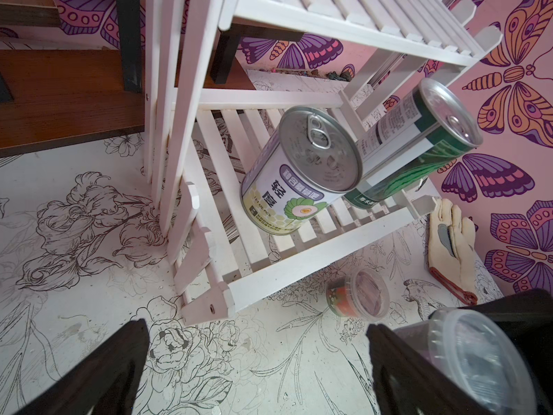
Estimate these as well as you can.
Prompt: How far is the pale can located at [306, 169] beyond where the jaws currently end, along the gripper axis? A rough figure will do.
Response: Approximately 9 centimeters

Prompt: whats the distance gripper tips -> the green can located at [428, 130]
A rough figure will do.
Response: Approximately 21 centimeters

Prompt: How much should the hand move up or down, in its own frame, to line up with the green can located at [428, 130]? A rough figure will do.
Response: 5 centimeters up

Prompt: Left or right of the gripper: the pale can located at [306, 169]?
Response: Right

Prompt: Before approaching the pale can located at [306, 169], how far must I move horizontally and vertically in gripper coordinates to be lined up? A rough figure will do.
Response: 3 centimeters right, 4 centimeters up

